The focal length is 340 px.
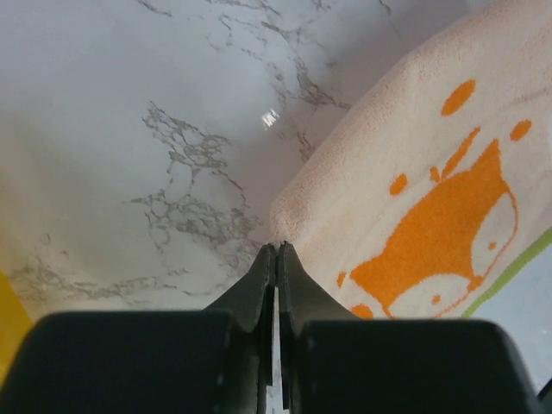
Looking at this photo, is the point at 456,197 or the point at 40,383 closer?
the point at 40,383

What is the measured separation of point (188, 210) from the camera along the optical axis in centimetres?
19.9

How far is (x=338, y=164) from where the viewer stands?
181 millimetres

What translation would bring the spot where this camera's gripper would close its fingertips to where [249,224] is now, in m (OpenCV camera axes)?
(-0.018, -0.008, 0.065)

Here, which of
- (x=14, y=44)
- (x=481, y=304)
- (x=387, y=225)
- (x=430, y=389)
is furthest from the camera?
(x=481, y=304)

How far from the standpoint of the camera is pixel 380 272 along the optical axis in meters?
0.248

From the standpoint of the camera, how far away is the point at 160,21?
0.565 feet

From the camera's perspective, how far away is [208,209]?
0.203 meters

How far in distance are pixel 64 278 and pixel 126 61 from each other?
12.0 cm

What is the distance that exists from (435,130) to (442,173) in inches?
1.40

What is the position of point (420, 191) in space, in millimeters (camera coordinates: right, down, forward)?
(101, -12, 243)

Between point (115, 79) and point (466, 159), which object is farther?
point (466, 159)

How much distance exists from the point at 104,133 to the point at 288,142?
0.103 meters

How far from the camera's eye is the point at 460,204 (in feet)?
0.857

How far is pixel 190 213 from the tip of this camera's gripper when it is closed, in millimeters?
74

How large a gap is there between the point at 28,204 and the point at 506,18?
30.4cm

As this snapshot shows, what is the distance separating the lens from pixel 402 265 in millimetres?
254

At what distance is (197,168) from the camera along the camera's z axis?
0.195 metres

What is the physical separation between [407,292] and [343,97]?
0.516 feet

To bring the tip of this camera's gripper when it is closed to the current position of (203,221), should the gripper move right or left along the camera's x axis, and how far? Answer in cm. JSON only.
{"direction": "left", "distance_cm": 4.5}

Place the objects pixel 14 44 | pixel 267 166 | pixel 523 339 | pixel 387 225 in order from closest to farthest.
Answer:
pixel 14 44 < pixel 267 166 < pixel 387 225 < pixel 523 339

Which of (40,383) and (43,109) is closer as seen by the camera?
(40,383)

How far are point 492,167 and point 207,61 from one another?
22.8 cm

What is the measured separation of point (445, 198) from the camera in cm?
25.5

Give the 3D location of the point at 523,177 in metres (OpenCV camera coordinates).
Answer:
(0.202, -0.026, 0.280)

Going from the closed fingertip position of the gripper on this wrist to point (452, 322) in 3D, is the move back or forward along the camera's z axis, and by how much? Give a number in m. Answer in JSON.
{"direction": "back", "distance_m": 0.116}

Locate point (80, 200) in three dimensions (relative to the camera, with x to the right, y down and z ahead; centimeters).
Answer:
(-10.6, -0.4, 17.8)
